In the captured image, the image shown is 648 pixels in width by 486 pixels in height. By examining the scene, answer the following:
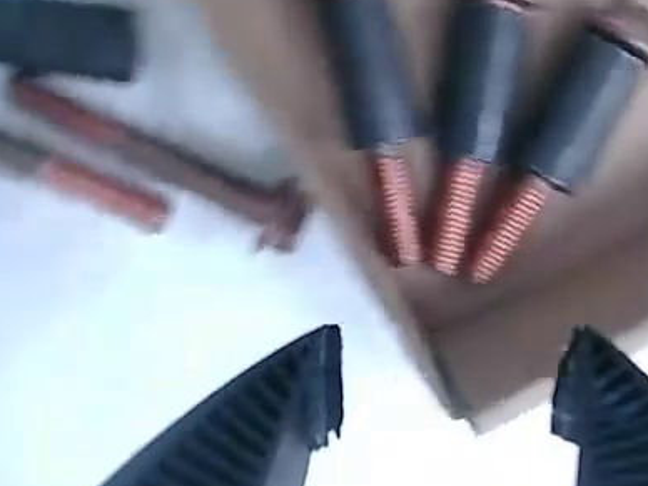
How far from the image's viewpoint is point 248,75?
18.4 cm

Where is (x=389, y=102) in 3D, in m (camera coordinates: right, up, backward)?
(0.015, 0.033, -0.176)

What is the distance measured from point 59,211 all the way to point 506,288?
0.114 meters

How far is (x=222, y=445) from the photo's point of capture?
106 millimetres

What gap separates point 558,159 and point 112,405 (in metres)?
0.129

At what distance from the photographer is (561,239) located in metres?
0.196

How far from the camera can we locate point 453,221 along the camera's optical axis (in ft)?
0.614

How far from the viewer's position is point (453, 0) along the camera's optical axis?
182mm

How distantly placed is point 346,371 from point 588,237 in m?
0.074

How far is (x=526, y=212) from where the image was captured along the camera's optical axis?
188 millimetres

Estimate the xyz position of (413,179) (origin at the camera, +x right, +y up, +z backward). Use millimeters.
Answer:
(23, 16, -189)

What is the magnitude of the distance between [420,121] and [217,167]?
51 mm

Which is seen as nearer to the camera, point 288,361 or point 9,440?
point 288,361

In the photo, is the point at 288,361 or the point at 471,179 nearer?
the point at 288,361

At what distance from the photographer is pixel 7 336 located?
7.60 inches

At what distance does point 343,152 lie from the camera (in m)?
0.187

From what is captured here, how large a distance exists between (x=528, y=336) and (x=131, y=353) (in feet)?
0.328

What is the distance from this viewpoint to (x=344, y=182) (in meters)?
0.188

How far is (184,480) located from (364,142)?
10.2 cm

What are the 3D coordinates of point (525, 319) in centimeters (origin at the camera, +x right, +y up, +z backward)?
(5.1, -2.0, -18.7)

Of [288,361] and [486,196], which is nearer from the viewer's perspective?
[288,361]
